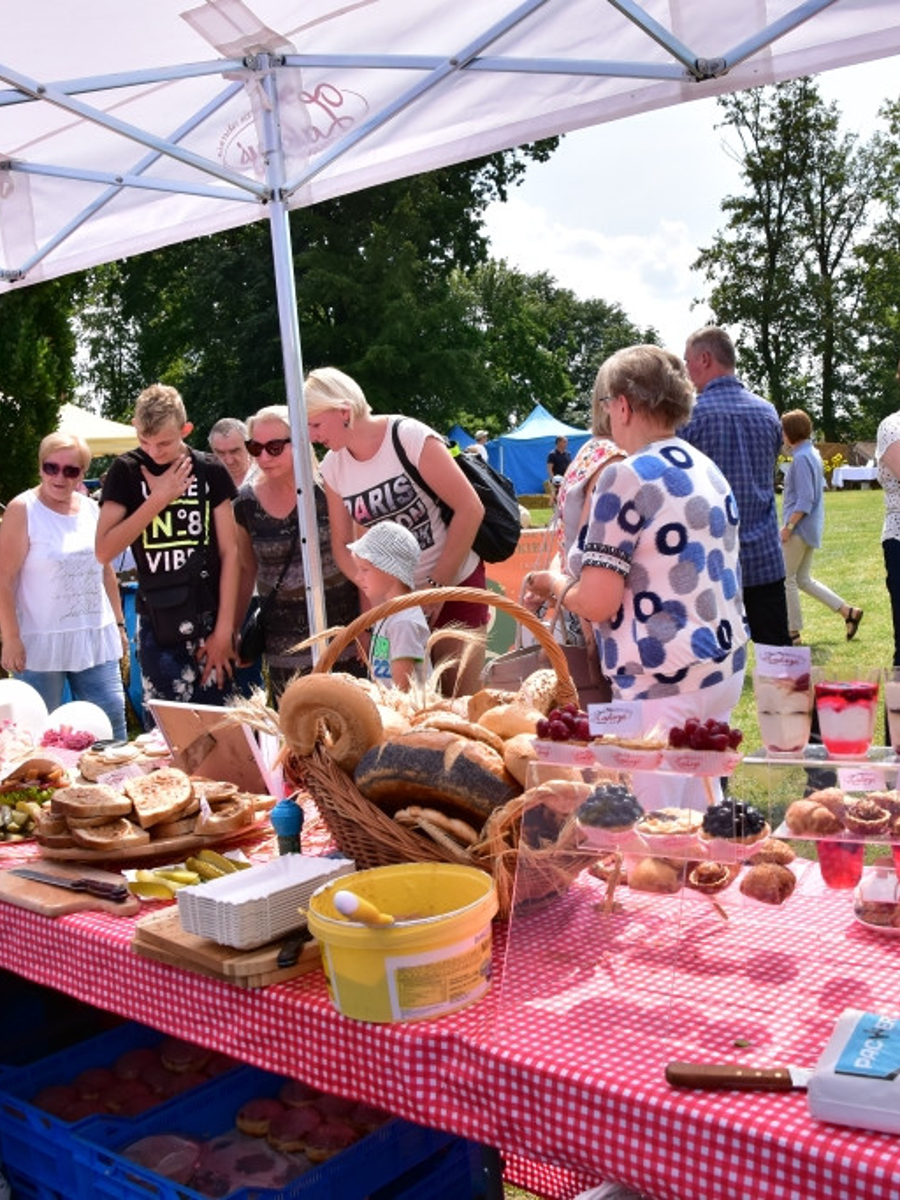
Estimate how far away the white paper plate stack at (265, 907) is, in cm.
179.1
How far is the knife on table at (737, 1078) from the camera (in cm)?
127.7
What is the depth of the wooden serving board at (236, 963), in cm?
176.8
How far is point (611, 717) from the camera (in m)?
1.89
